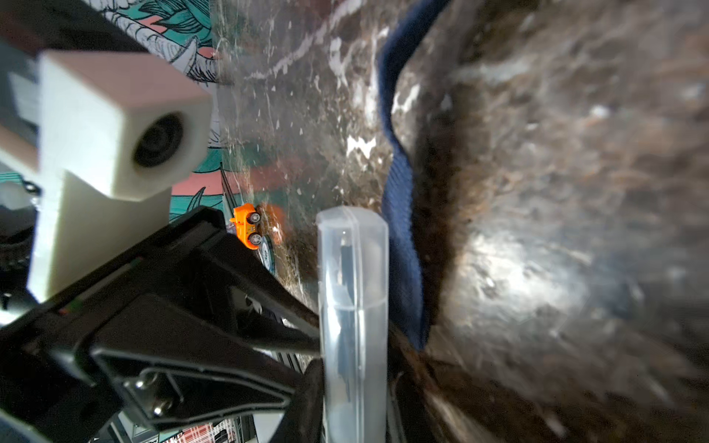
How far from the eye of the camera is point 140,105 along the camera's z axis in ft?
0.210

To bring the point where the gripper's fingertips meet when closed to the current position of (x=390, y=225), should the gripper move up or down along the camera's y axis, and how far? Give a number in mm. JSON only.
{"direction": "up", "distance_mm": 51}

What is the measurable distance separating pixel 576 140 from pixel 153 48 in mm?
609

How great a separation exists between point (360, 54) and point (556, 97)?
65 millimetres

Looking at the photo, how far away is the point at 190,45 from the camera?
45.0 centimetres

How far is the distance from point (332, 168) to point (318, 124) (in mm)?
25

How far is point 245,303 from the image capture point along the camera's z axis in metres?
0.140

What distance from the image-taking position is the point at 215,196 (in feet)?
1.919

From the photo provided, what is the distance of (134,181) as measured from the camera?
0.073m

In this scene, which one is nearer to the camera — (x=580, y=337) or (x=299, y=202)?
(x=580, y=337)

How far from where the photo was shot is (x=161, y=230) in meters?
0.128

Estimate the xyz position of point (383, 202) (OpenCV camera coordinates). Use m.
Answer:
(0.011, -0.008, 0.083)

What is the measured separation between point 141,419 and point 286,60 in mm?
182

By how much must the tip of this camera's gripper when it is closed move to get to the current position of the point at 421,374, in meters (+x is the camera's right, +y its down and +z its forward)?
(0.022, -0.006, -0.015)

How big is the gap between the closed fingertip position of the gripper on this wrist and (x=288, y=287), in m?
0.116

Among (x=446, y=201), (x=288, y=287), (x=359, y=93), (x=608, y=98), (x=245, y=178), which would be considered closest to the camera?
(x=608, y=98)

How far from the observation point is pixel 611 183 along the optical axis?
0.040m

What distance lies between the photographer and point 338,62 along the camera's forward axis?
10.1 cm

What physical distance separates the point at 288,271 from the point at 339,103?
13.0 centimetres

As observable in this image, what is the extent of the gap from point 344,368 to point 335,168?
2.97 inches

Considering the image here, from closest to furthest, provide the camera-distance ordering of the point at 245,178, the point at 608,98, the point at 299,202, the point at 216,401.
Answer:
the point at 608,98, the point at 216,401, the point at 299,202, the point at 245,178

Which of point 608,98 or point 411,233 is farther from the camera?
point 411,233

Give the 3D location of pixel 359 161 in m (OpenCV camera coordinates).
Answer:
(0.003, -0.024, 0.096)

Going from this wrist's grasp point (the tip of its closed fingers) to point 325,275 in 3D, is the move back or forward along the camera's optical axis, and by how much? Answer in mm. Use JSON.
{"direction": "back", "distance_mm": 21}

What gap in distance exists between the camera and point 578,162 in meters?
0.043

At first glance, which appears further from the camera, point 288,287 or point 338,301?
point 288,287

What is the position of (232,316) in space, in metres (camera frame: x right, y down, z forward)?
(-0.064, 0.045, 0.135)
